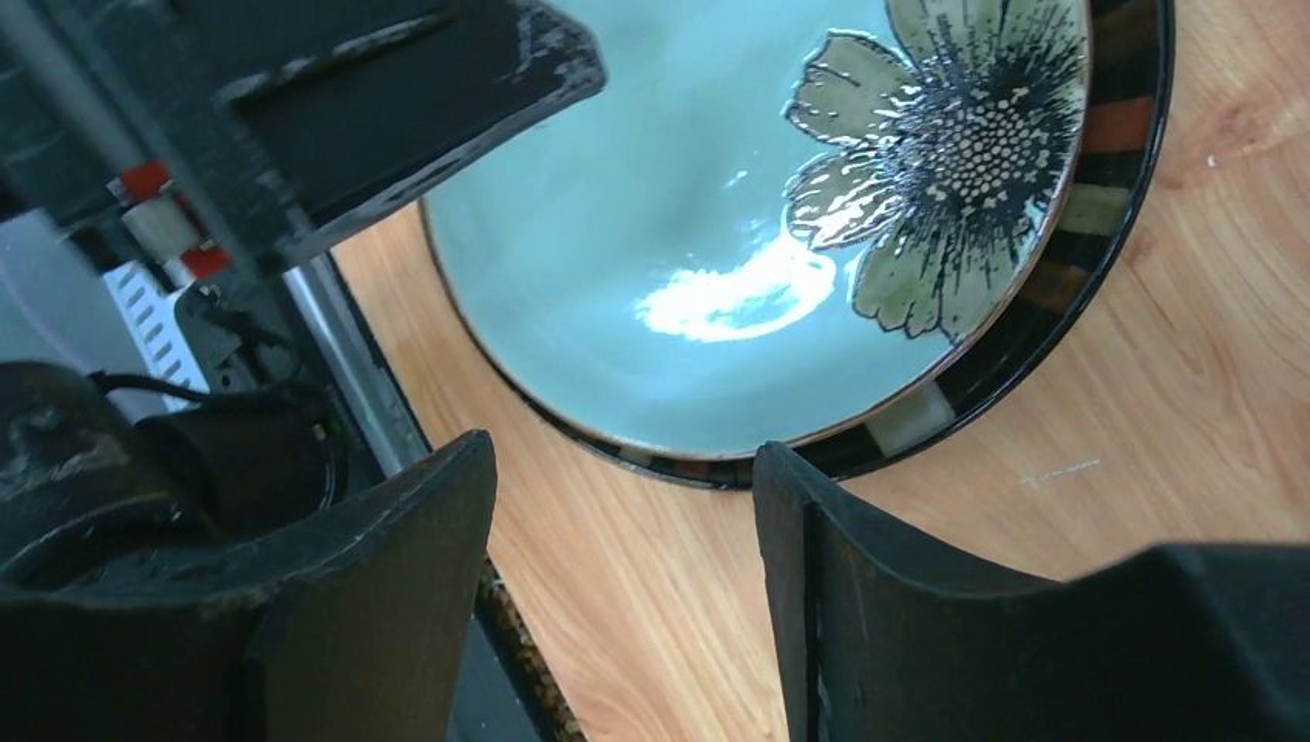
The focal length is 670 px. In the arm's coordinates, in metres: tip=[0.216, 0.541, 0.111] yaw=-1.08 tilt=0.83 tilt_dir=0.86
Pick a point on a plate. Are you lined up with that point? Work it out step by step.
Plate: at (743, 243)
Going straight down, the gripper lands at: (708, 400)
Error right in the picture ≈ 0.009 m
Error up in the picture ≈ 0.049 m
Picture right, in the arm's axes = (cos(yaw), sin(yaw)) = (cos(-1.08), sin(-1.08)) = (0.471, -0.882)
Picture up, in the arm's axes = (-sin(yaw), cos(yaw)) = (0.882, 0.471)
Move = error right · picture right + error up · picture up = 0.009 · (0.471, -0.882) + 0.049 · (0.882, 0.471) = (0.047, 0.015) m
Goal = tip + move = (0.216, 0.541) + (0.047, 0.015) = (0.263, 0.556) m
Distance to move = √(0.047² + 0.015²) = 0.049 m
Lined up (within 0.02 m)? 0.049 ≥ 0.02, so no
